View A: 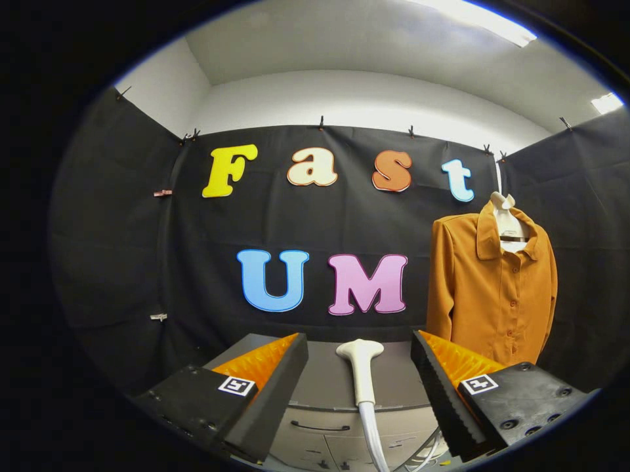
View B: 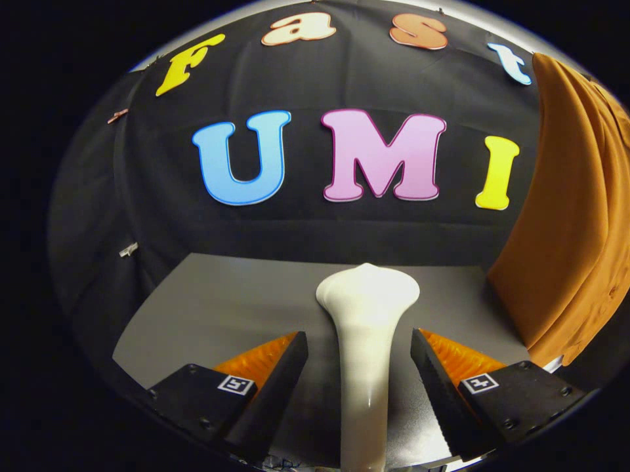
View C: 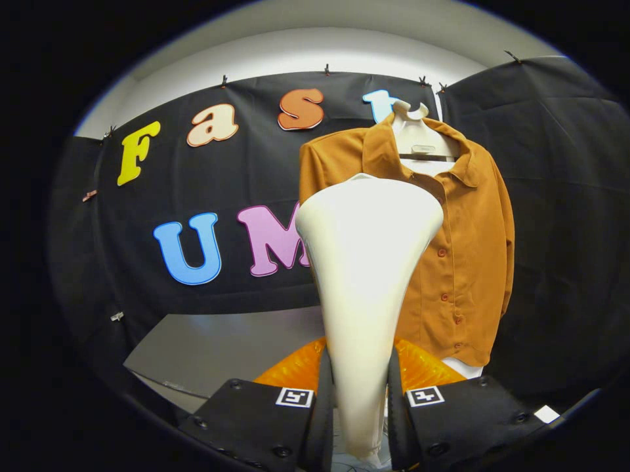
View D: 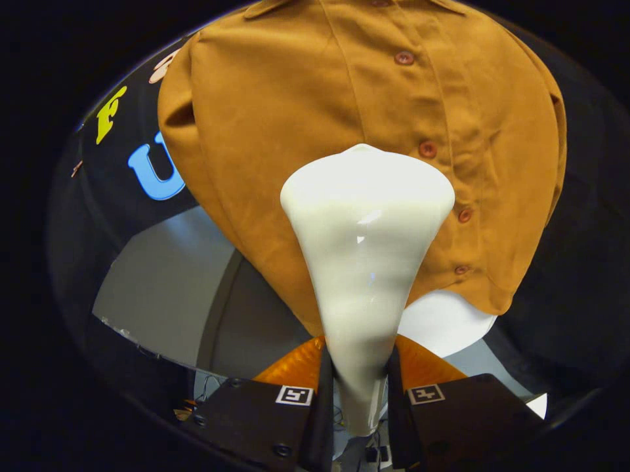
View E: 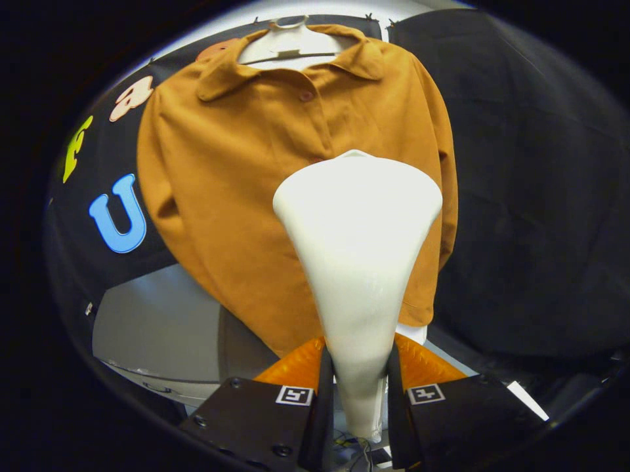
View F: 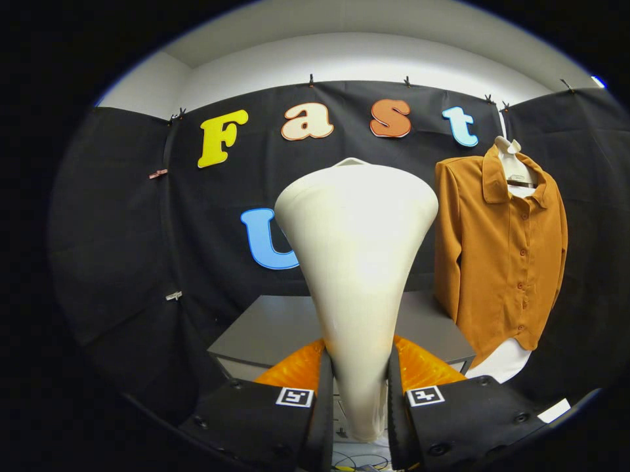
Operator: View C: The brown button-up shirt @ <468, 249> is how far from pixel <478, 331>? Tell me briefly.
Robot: Straight line: 21.8 cm.
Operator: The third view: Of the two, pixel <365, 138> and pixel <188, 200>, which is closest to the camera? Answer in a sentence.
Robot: Pixel <365, 138> is the nearer one.
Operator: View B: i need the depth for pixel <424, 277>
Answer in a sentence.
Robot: That's 25.6 cm.
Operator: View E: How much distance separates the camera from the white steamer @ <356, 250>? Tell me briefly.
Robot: Roughly 9.6 cm.
